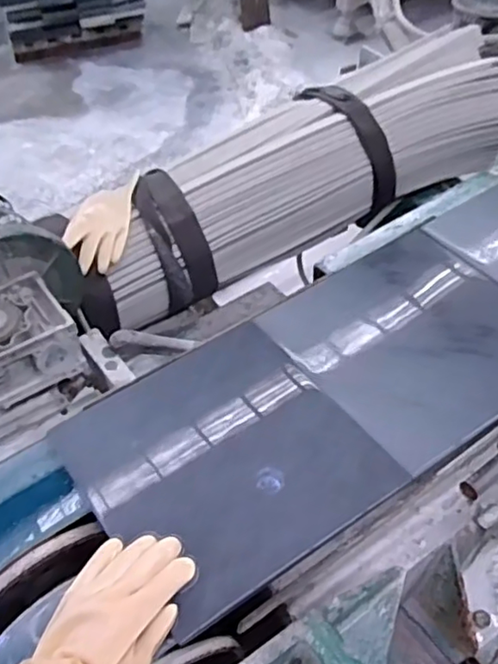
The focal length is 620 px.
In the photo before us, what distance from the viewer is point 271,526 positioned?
64.6 centimetres

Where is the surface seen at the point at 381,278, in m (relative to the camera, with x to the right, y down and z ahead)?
(0.181, -0.069, 0.882)

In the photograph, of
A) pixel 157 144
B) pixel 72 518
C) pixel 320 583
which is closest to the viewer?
pixel 72 518

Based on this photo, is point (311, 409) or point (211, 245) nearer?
point (311, 409)

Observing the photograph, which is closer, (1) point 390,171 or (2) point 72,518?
(2) point 72,518

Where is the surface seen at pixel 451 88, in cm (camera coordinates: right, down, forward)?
(35.9, -42.3, 120.0)

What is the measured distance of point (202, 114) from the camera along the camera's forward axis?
2568mm

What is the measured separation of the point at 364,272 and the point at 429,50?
59.9 centimetres

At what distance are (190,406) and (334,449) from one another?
18.1 cm

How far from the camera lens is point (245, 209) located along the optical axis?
1.13 m

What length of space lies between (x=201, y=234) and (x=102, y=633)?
71.3 cm

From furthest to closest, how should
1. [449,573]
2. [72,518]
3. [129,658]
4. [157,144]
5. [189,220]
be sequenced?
[157,144] → [189,220] → [449,573] → [72,518] → [129,658]

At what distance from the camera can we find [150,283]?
108.8 centimetres

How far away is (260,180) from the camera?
113.8 cm

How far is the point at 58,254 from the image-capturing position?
0.86 metres

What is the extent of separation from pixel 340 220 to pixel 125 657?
89.6 centimetres

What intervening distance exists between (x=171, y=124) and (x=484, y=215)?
5.836 ft

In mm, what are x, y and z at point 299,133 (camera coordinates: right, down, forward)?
(88, -342, 1172)

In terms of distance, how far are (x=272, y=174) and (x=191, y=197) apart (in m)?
0.15

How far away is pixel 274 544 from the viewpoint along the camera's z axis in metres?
0.63

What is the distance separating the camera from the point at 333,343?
0.81m

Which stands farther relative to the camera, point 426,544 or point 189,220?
point 189,220

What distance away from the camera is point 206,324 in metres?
1.36
